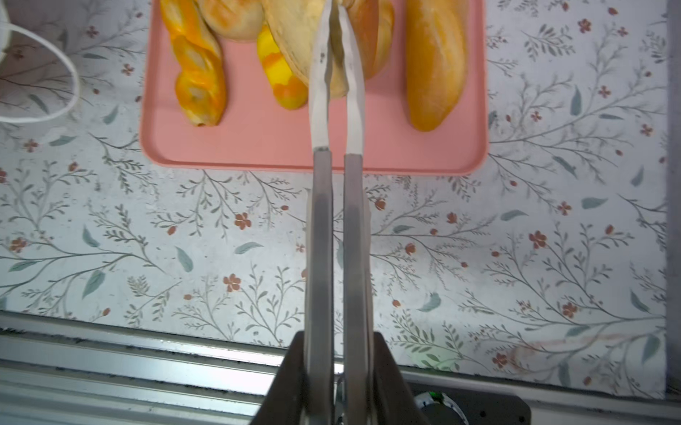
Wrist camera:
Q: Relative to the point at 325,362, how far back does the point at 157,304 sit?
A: About 19.6 cm further away.
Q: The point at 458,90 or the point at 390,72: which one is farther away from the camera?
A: the point at 390,72
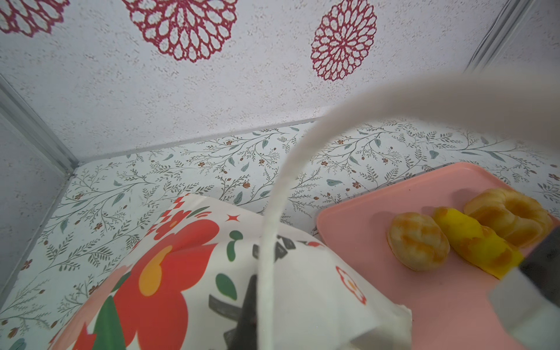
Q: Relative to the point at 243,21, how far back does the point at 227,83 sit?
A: About 7.6 cm further away.
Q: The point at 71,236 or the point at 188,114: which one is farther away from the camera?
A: the point at 188,114
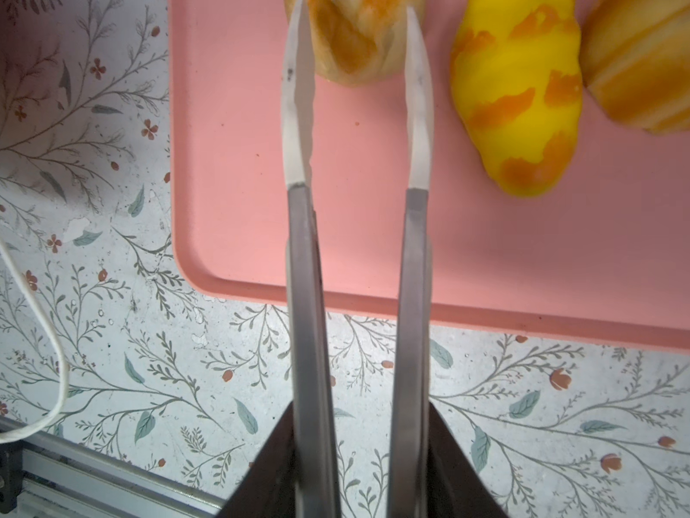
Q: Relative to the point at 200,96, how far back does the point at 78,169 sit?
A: About 4.0 cm further away.
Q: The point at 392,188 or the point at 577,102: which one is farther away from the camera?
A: the point at 392,188
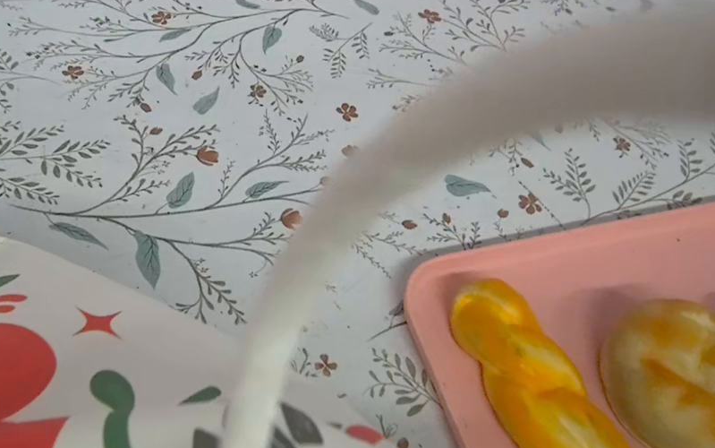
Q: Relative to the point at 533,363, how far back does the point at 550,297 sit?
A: About 6.6 cm further away.
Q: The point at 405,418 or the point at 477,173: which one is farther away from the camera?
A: the point at 477,173
